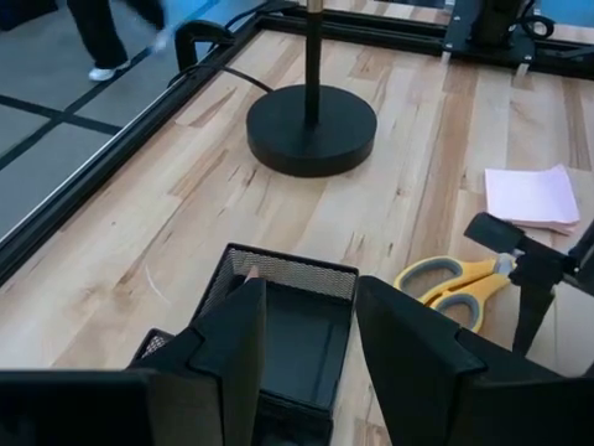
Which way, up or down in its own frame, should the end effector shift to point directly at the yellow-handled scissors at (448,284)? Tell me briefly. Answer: Move the gripper down.
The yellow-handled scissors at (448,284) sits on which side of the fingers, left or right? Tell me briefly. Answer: For the yellow-handled scissors at (448,284), it's right.
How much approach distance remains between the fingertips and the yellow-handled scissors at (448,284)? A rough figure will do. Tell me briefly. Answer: 8 in from the fingertips.
